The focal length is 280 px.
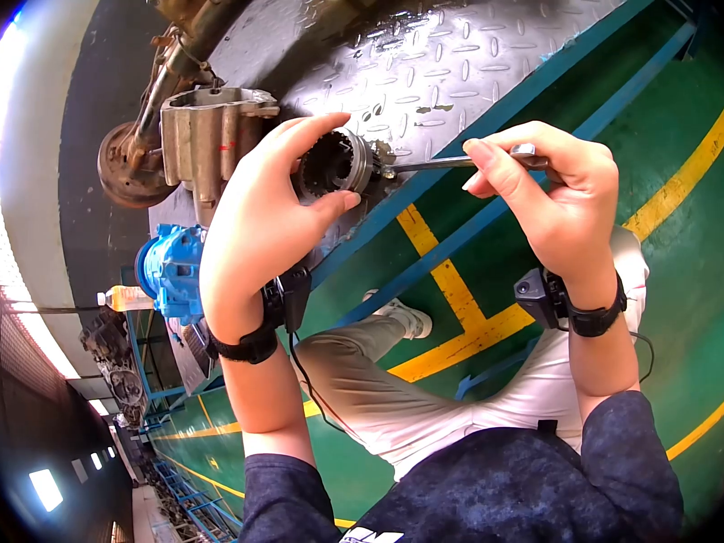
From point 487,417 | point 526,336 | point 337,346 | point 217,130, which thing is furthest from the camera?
point 526,336

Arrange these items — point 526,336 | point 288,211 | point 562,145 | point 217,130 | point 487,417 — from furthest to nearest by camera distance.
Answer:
point 526,336 > point 487,417 > point 217,130 > point 288,211 > point 562,145

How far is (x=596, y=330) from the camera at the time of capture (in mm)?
160

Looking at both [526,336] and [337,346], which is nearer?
[337,346]

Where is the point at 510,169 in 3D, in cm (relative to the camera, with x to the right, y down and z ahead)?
(7.3, -5.0, 11.7)

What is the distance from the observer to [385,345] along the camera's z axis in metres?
0.745

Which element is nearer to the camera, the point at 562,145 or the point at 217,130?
the point at 562,145

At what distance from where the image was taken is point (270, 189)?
15.2 cm

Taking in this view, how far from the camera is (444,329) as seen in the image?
0.928 metres

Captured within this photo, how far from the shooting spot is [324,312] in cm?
122.2

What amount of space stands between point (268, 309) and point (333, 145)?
0.165 meters

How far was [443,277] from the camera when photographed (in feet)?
3.000

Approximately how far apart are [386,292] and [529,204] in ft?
2.096

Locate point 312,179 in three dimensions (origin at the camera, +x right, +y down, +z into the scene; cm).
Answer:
(-4.6, -8.4, 24.4)

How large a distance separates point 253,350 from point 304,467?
0.162 metres

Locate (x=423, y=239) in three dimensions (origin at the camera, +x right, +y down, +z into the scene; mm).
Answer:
(216, -110, 950)

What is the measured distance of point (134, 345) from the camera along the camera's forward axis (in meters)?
1.516

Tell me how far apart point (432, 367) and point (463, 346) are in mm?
149

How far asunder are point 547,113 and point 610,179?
2.656 ft

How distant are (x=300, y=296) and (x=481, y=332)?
0.777 m

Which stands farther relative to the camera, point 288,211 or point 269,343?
point 269,343

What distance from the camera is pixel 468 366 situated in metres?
0.905

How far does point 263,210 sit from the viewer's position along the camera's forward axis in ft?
0.494
